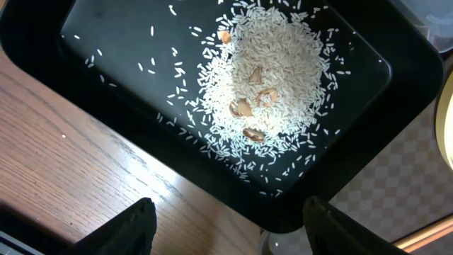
Give the horizontal offset in the image from the fingertips to the black tray seen at (400,81).

14.7 cm to the right

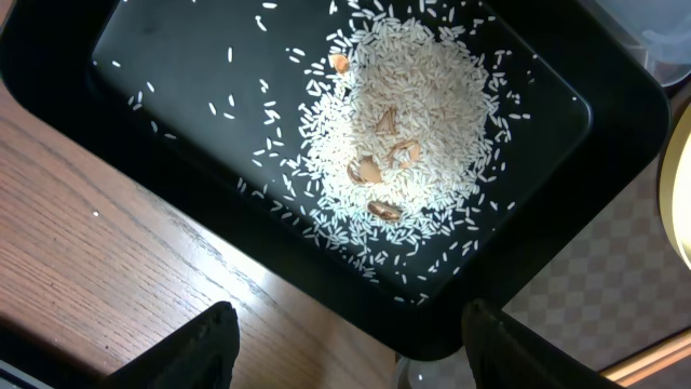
Give the horizontal offset in the image from the fingertips to the black tray seen at (598,133).

14.4 cm to the right

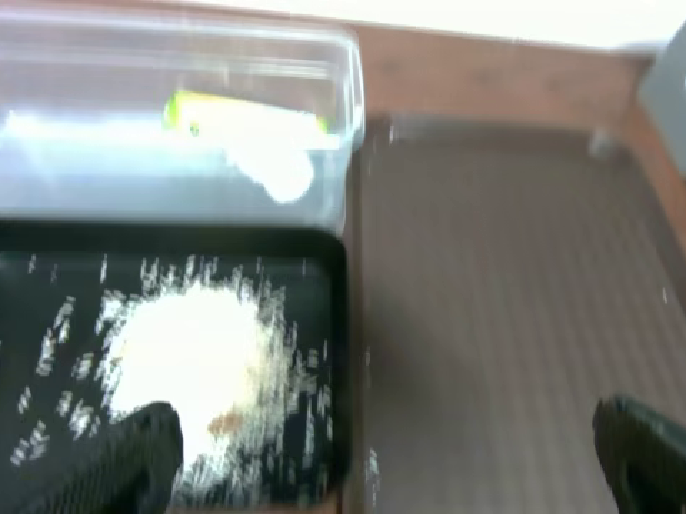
Give the horizontal offset in the image from the fingertips to the black tray seen at (49,249).

24.2 cm to the left

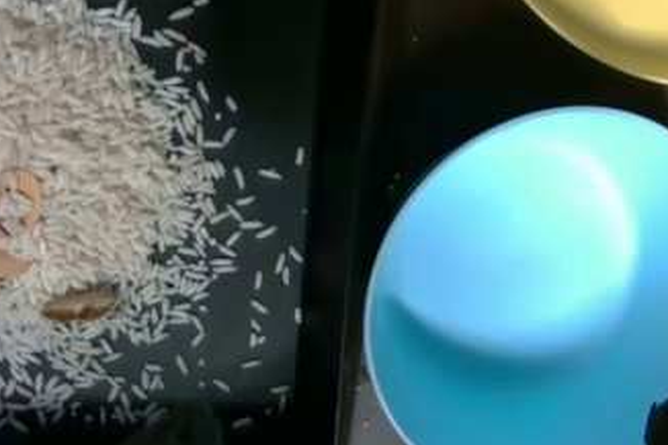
Give the horizontal offset in the image from the fingertips to the light blue bowl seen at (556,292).

4.6 cm to the right

